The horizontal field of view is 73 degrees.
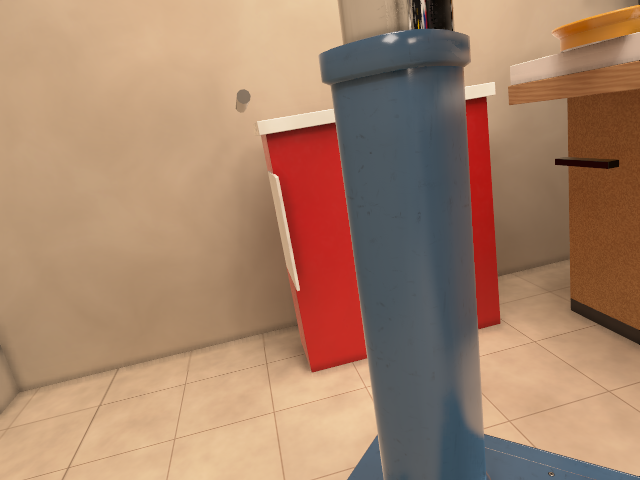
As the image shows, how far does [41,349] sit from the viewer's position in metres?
1.69

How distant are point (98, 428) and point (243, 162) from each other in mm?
1047

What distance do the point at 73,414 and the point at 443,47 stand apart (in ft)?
5.48

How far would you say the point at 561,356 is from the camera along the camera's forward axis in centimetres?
135.1

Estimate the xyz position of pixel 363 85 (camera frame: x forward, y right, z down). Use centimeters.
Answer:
(38.0, 3.9, -13.7)

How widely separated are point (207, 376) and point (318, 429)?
560 mm

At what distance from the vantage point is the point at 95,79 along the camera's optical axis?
1.52 m

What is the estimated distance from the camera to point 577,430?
3.460 feet

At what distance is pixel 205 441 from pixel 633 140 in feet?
4.91

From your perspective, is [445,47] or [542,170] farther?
[542,170]

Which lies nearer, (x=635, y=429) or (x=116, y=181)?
(x=635, y=429)

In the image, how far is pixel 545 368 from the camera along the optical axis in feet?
4.29

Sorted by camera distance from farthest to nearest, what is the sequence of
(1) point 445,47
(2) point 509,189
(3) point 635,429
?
(2) point 509,189 → (3) point 635,429 → (1) point 445,47

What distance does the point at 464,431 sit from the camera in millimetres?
485

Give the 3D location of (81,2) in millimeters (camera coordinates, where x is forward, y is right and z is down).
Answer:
(1459, -812, -808)

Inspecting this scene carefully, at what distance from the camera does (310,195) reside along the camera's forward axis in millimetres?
1355

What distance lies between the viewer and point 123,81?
153.6cm

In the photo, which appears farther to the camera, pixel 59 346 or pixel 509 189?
pixel 509 189

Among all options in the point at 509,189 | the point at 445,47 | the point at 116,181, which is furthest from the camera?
the point at 509,189

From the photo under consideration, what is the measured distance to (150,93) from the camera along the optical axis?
5.125 feet

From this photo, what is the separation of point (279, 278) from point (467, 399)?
1.37m

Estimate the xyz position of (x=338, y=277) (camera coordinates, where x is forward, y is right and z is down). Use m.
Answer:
(1.435, 0.062, 0.126)

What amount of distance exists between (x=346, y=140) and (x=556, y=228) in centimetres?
195.4
